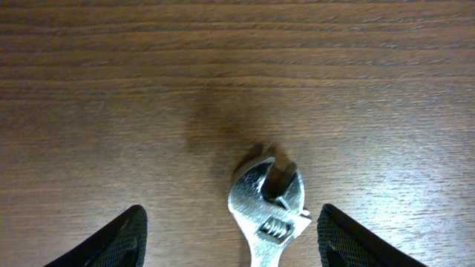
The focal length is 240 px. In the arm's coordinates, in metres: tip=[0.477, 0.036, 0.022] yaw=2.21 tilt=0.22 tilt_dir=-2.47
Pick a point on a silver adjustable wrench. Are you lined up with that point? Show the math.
Silver adjustable wrench: at (272, 219)
Spot straight below the gripper: (236, 195)
Offset right in the image ≈ 0.019 m
Offset up in the image ≈ -0.013 m
Image right, in the arm's axes = (cos(yaw), sin(yaw)) = (cos(2.21), sin(2.21)) = (-0.597, 0.803)
Image up, in the arm's axes = (-sin(yaw), cos(yaw)) = (-0.803, -0.597)
Move = offset right × image right + offset up × image up = 0.019 × (-0.597, 0.803) + (-0.013) × (-0.803, -0.597) = (-0.001, 0.023) m
New position = tip + move = (0.477, 0.036) + (-0.001, 0.023) = (0.476, 0.059) m
Length of the move = √((-0.001)² + 0.023²) = 0.023 m
Lined up (within 0.02 m)? 0.023 ≥ 0.02, so no
